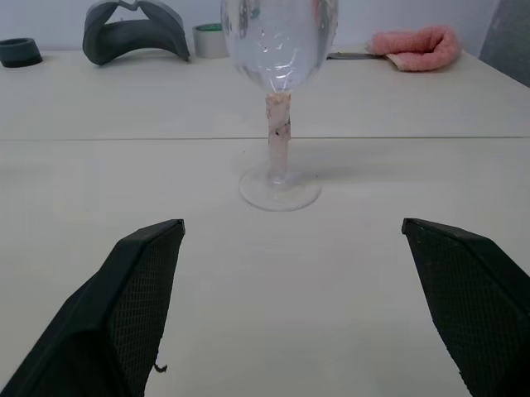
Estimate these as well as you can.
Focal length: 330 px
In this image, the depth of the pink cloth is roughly 52.3 cm.
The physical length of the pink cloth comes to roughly 12.4 cm.
